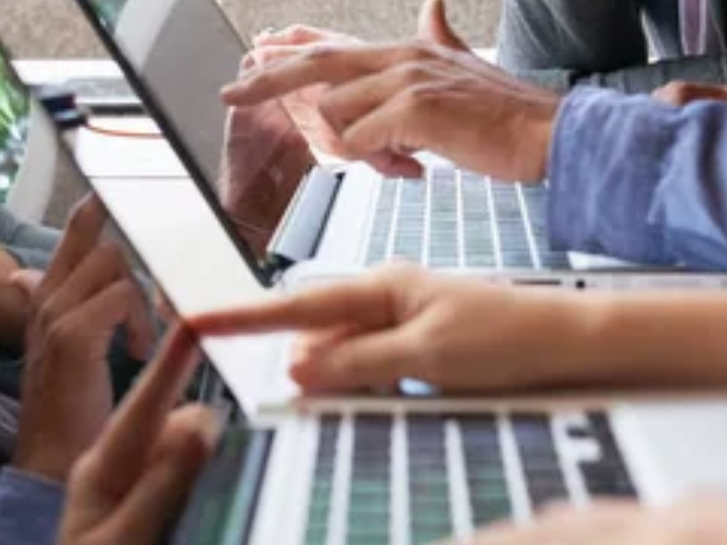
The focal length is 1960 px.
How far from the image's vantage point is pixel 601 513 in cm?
55

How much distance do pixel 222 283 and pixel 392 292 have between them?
1.06 ft

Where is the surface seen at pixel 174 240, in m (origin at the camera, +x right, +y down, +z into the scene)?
(-0.12, -0.02, 1.25)

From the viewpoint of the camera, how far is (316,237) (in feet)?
3.98

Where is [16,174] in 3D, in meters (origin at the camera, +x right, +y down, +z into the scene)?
(-0.14, -0.04, 0.81)

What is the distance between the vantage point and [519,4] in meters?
1.88

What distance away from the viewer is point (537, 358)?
30.3 inches

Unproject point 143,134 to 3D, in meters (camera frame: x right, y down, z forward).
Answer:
(-0.20, -0.13, 1.82)

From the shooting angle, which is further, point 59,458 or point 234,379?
point 234,379

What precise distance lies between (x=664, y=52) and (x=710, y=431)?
50.7 inches

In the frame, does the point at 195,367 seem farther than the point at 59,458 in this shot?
Yes

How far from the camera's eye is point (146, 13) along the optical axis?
3.92ft

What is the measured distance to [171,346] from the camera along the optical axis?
29.6 inches

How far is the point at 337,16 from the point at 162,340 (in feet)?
7.82

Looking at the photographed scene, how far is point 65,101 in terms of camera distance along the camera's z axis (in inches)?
36.7

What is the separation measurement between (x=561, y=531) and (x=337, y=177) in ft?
3.05

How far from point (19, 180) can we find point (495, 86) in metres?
0.41

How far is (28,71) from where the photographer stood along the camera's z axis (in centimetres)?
224

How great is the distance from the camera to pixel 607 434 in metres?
0.71

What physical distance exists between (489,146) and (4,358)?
483mm

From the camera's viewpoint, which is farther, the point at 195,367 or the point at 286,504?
the point at 195,367
